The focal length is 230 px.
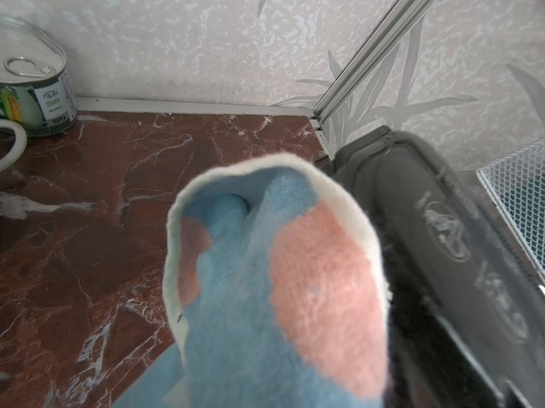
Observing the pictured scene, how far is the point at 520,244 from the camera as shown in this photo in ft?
0.80

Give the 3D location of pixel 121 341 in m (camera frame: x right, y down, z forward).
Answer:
(-0.136, 0.117, 0.217)

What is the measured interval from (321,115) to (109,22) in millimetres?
411

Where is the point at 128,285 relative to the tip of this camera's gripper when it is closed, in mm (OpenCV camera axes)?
(-147, 25, 140)

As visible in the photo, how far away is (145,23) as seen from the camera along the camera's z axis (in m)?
0.27

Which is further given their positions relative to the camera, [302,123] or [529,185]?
[302,123]

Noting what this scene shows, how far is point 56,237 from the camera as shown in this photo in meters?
0.23

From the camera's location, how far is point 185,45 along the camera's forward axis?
306 mm

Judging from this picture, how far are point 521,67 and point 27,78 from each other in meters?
0.56

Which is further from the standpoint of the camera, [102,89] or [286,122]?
[286,122]

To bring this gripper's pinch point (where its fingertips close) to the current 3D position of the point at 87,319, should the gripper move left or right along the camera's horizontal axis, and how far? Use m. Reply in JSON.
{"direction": "left", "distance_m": 0.169}

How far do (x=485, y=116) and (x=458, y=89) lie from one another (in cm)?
5.8

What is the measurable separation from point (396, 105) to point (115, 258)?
1.635 feet

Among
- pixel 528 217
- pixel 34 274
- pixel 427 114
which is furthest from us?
pixel 427 114

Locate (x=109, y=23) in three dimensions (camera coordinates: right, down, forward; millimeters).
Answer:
(-172, -180, 253)

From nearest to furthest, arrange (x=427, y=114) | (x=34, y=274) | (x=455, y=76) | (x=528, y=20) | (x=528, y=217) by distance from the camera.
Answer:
(x=34, y=274)
(x=528, y=217)
(x=528, y=20)
(x=455, y=76)
(x=427, y=114)

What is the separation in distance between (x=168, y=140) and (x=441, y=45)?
1.471 feet

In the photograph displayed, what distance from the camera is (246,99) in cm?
43.6

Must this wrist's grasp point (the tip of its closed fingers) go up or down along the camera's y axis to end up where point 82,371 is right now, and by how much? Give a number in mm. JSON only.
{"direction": "down", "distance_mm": 80}

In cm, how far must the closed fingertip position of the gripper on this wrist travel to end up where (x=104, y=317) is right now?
20.5

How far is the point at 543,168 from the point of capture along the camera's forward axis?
0.25 m

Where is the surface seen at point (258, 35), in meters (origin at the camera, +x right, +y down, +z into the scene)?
(-0.020, -0.230, 0.335)

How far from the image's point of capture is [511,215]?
0.820ft

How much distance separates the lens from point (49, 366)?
0.630 ft

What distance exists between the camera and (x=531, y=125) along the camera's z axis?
296 millimetres

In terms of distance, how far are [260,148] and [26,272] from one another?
300 mm

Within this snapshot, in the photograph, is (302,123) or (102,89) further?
(302,123)
